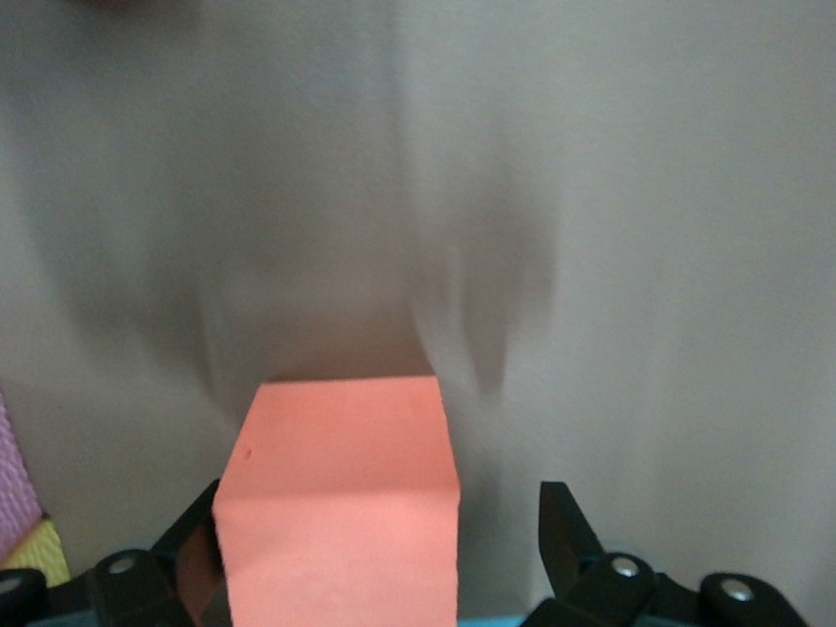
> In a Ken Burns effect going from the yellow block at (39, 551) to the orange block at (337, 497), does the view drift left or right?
right
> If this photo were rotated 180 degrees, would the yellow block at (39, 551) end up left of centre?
no
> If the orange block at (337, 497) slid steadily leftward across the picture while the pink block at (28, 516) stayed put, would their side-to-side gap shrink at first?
yes
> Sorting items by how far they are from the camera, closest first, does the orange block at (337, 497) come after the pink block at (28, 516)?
no
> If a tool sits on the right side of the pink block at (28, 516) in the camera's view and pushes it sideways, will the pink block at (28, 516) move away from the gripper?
yes
